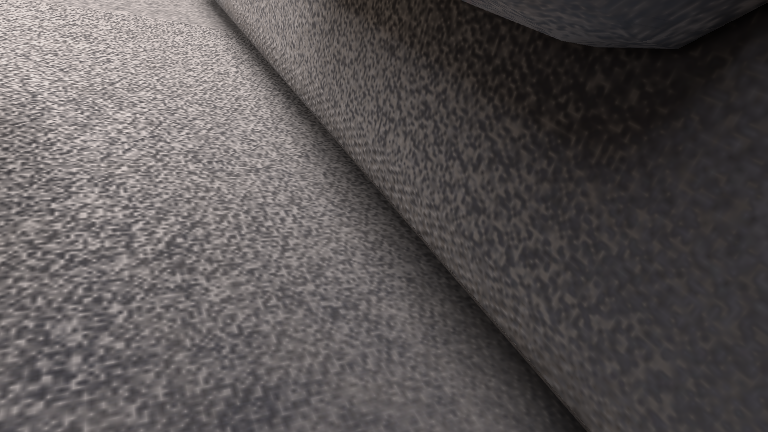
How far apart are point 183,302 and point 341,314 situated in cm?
10.9

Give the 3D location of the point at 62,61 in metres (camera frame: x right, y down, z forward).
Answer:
(-0.427, -0.205, 0.659)

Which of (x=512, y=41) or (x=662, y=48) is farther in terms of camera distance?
(x=512, y=41)

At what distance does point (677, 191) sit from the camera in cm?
21.3

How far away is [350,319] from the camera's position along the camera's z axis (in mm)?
361

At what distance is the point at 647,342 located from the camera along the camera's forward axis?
0.228 m

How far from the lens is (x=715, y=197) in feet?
0.657

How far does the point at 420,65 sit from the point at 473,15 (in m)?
0.065

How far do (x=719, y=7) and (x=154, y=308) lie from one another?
0.338m

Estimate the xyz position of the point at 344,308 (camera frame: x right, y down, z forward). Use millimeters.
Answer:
(-29, 69, 370)

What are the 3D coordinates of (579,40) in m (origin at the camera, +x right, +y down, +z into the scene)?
(0.088, -0.079, 0.223)

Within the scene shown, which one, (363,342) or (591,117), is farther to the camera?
(363,342)

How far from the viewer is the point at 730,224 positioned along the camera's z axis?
19.6cm

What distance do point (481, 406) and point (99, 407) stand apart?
0.221m

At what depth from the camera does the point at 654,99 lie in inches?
8.67

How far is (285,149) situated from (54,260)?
0.945 ft

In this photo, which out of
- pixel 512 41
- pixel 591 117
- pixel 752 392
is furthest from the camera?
pixel 512 41

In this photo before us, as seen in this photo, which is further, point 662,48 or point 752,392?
point 662,48

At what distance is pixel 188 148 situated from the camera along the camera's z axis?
530 millimetres

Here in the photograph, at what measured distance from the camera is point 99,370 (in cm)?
27.8

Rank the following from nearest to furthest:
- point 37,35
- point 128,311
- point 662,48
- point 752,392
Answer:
point 752,392
point 662,48
point 128,311
point 37,35

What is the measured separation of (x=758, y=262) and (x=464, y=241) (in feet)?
0.582

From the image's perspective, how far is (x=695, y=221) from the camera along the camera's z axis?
20.7 centimetres
